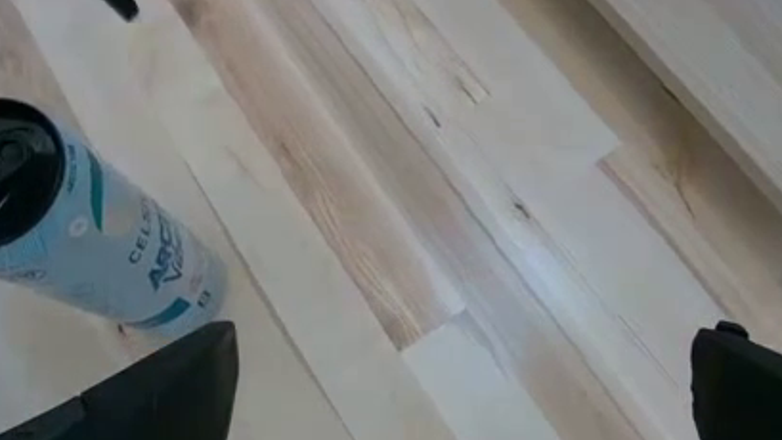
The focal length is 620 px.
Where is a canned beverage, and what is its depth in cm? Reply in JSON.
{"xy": [35, 217], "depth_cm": 18.7}
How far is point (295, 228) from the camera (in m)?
0.354
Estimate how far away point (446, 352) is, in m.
0.329
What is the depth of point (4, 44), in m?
0.400
